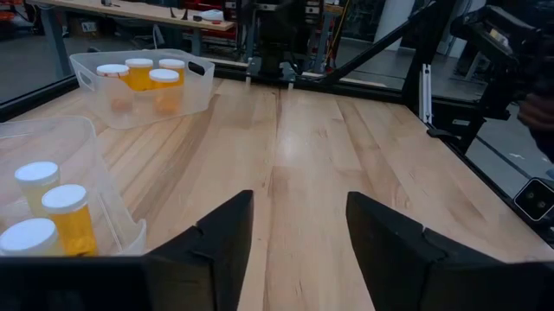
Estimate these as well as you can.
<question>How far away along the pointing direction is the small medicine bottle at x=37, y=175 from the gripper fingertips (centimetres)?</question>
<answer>The remaining forward travel before the fingers are even with the small medicine bottle at x=37, y=175 is 10.0 cm.</answer>
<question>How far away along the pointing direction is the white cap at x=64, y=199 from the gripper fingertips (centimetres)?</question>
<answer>The remaining forward travel before the fingers are even with the white cap at x=64, y=199 is 8.5 cm.</answer>
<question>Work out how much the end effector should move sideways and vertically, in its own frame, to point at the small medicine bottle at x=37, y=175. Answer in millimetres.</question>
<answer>To line the gripper up with the small medicine bottle at x=37, y=175 in its own frame, it should move 198 mm left and 31 mm down.</answer>
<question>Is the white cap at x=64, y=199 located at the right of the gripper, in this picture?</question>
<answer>no</answer>
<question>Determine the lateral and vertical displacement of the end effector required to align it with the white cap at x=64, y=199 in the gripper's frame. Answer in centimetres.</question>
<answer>Aligning the claw with the white cap at x=64, y=199 in the gripper's frame takes 16.9 cm left and 4.3 cm down.</answer>
